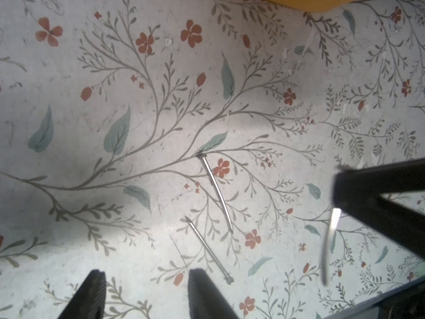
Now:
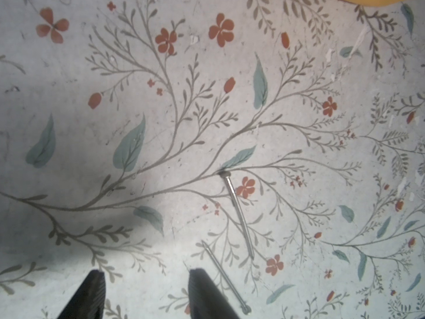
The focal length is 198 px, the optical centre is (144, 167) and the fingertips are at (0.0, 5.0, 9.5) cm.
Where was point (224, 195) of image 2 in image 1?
[203, 175]
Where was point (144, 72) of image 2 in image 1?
[127, 69]
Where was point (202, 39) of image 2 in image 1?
[175, 41]
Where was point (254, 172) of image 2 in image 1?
[228, 154]
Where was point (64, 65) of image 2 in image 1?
[59, 64]
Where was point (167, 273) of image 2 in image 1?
[155, 247]
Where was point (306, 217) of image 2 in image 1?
[278, 195]
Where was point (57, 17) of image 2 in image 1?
[53, 24]
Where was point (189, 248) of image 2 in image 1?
[174, 223]
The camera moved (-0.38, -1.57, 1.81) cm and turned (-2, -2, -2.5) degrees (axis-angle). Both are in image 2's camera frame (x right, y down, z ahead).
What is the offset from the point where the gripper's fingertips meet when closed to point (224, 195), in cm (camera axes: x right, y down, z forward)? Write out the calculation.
Same point in image 1: (203, 175)
Lens distortion: small
Corrected for the turn = (203, 175) rotated by (2, 2, 2.5) degrees = (210, 171)
Parallax in y = 171 - 195 = -24 px
Pixels from centre = 171 - 167 = 4 px
Depth = (focal length × move down - pixels from centre × move ahead) / parallax = (198 × (-1.57) - 4 × 1.81) / (-24) = (-310.86 - 7.24) / (-24) = -318.1 / (-24) = 13.3 cm
Right of the camera ≈ 5.4 cm
Down from the camera ≈ 1.7 cm
From the fingertips = (right, down, depth) - fingertips = (5.4, 1.7, 13.3) - (0.0, 5.0, 9.5) = (5.4, -3.3, 3.8) cm
Is that point where the fingertips would close? no
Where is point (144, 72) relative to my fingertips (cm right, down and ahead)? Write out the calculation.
Same point in image 1: (127, 69)
Lens distortion: small, but non-square pixels can throw off triangulation
Depth by eye ≈ 10.8 cm
Right of the camera ≈ 0.0 cm
Down from the camera ≈ -4.9 cm
From the fingertips = (right, down, depth) - fingertips = (0.0, -4.9, 10.8) - (0.0, 5.0, 9.5) = (0.0, -9.9, 1.3) cm
Is that point where the fingertips would close? no
